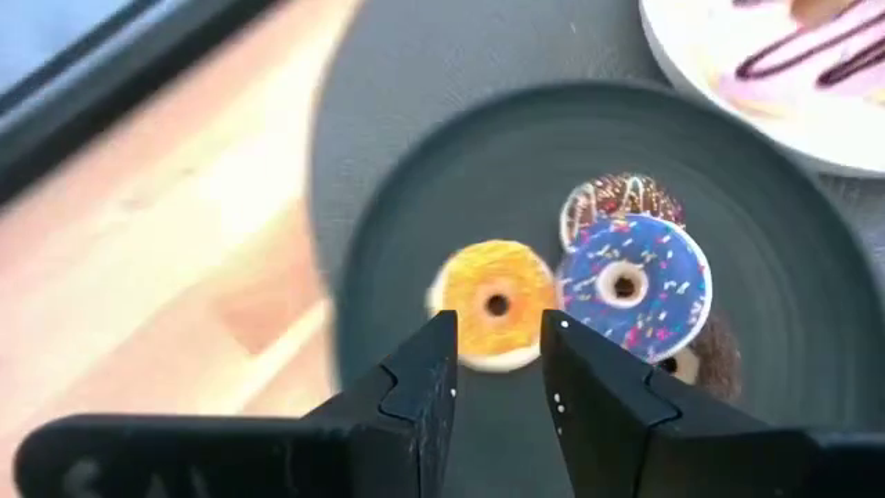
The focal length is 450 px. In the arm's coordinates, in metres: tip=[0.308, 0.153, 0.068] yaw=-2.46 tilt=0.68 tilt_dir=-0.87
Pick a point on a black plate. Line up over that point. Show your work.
Black plate: pixel (477, 188)
Going straight down, the gripper lands at: (479, 353)
Gap right in the image ≈ 0.001 m
Gap up in the image ≈ 0.066 m
Image right, in the arm's axes = (cos(yaw), sin(yaw)) = (cos(-2.46), sin(-2.46)) = (-0.777, -0.630)
Image up, in the arm's axes = (-sin(yaw), cos(yaw)) = (0.630, -0.777)
Move = gap right × image right + gap up × image up = 0.001 × (-0.777, -0.630) + 0.066 × (0.630, -0.777) = (0.041, -0.052) m
Goal = tip + move = (0.308, 0.153) + (0.041, -0.052) = (0.349, 0.101) m
Distance to move = √(0.041² + (-0.052)²) = 0.066 m
Lined up before moving (within 0.02 m)? 0.066 ≥ 0.02, so no
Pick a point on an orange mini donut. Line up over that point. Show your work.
Orange mini donut: pixel (492, 284)
Going straight down, the gripper lands at: (479, 353)
Gap right in the image ≈ 0.005 m
Gap up in the image ≈ 0.023 m
Image right, in the arm's axes = (cos(yaw), sin(yaw)) = (cos(-2.46), sin(-2.46)) = (-0.777, -0.630)
Image up, in the arm's axes = (-sin(yaw), cos(yaw)) = (0.630, -0.777)
Move = gap right × image right + gap up × image up = 0.005 × (-0.777, -0.630) + 0.023 × (0.630, -0.777) = (0.011, -0.021) m
Goal = tip + move = (0.308, 0.153) + (0.011, -0.021) = (0.319, 0.132) m
Distance to move = √(0.011² + (-0.021)²) = 0.024 m
Lined up before moving (within 0.02 m)? 0.024 ≥ 0.02, so no
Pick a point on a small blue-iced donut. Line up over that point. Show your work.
Small blue-iced donut: pixel (634, 271)
Going straight down, the gripper lands at: (479, 353)
Gap right in the image ≈ 0.050 m
Gap up in the image ≈ 0.023 m
Image right, in the arm's axes = (cos(yaw), sin(yaw)) = (cos(-2.46), sin(-2.46)) = (-0.777, -0.630)
Image up, in the arm's axes = (-sin(yaw), cos(yaw)) = (0.630, -0.777)
Move = gap right × image right + gap up × image up = 0.050 × (-0.777, -0.630) + 0.023 × (0.630, -0.777) = (-0.024, -0.049) m
Goal = tip + move = (0.308, 0.153) + (-0.024, -0.049) = (0.284, 0.104) m
Distance to move = √((-0.024)² + (-0.049)²) = 0.055 m
Lined up before moving (within 0.02 m)? 0.055 ≥ 0.02, so no
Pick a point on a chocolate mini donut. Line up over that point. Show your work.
Chocolate mini donut: pixel (625, 192)
Going straight down, the gripper lands at: (479, 353)
Gap right in the image ≈ 0.057 m
Gap up in the image ≈ 0.059 m
Image right, in the arm's axes = (cos(yaw), sin(yaw)) = (cos(-2.46), sin(-2.46)) = (-0.777, -0.630)
Image up, in the arm's axes = (-sin(yaw), cos(yaw)) = (0.630, -0.777)
Move = gap right × image right + gap up × image up = 0.057 × (-0.777, -0.630) + 0.059 × (0.630, -0.777) = (-0.007, -0.082) m
Goal = tip + move = (0.308, 0.153) + (-0.007, -0.082) = (0.301, 0.071) m
Distance to move = √((-0.007)² + (-0.082)²) = 0.082 m
Lined up before moving (within 0.02 m)? 0.082 ≥ 0.02, so no
